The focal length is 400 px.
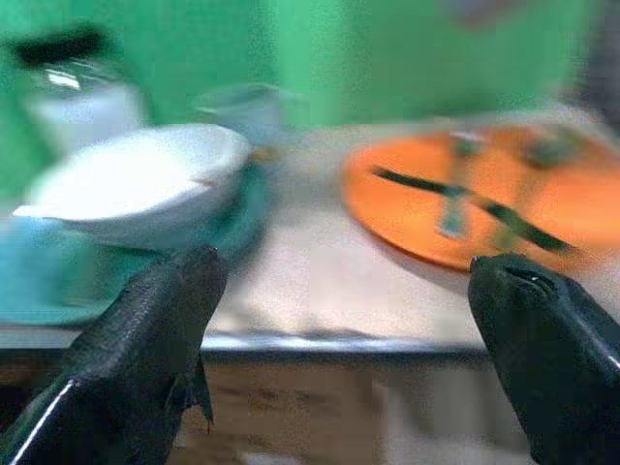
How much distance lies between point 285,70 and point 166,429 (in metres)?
0.449

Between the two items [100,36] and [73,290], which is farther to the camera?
[100,36]

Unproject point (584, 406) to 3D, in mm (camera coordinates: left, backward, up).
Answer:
(-43, -62, -27)

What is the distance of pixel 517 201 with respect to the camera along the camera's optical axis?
30.9cm

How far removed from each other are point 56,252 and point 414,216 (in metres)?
0.290

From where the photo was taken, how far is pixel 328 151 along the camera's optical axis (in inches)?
17.12

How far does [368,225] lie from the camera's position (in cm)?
30.1

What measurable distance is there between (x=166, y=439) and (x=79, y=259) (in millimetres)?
292

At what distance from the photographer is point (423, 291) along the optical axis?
25.9cm

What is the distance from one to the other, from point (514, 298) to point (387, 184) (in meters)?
0.278

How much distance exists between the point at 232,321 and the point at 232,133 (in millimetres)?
162

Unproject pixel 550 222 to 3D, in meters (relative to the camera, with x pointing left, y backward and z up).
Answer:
(-0.173, -0.285, 0.008)

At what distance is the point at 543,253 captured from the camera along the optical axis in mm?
262

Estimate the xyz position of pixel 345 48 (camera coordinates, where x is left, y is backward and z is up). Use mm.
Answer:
(-36, -439, 206)

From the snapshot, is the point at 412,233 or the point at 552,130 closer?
the point at 412,233

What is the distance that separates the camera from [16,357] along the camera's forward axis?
267 millimetres

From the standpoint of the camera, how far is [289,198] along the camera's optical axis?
1.210 feet

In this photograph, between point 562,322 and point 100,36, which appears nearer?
point 562,322

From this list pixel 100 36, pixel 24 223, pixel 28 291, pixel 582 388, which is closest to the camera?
pixel 582 388

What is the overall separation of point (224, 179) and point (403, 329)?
0.528ft

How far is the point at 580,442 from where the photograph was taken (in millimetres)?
63

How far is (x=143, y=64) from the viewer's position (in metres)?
0.464

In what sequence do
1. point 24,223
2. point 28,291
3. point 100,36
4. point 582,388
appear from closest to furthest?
point 582,388 < point 28,291 < point 24,223 < point 100,36
